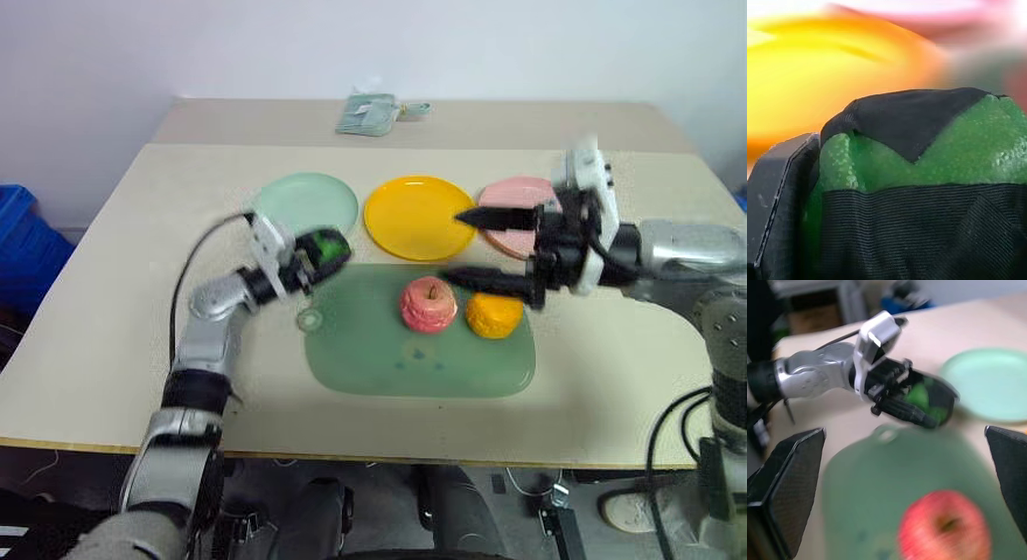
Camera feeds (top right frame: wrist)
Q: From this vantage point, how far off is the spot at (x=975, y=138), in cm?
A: 6.9 centimeters.
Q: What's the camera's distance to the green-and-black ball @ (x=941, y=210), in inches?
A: 2.5 inches.
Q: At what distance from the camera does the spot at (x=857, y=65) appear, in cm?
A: 31.6 centimeters.
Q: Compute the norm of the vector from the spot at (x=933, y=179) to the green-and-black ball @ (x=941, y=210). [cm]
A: 0.5 centimeters.
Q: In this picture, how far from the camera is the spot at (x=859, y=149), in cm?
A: 7.1 centimeters.
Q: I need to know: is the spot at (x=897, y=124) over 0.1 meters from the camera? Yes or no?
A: No.
